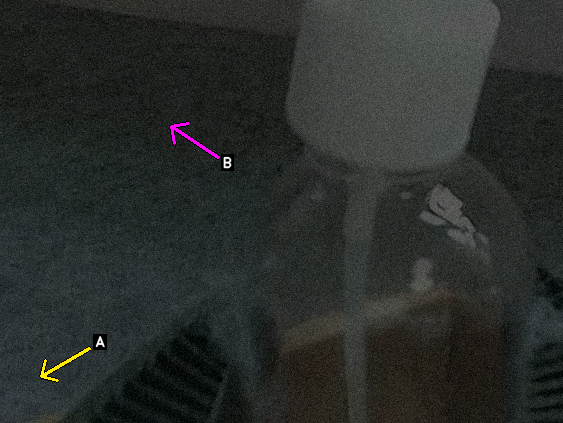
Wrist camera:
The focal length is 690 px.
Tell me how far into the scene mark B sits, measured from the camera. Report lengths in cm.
Close to 27.0 cm.
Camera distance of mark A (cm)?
Somewhere near 18.5 cm.
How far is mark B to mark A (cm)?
Roughly 11.6 cm.
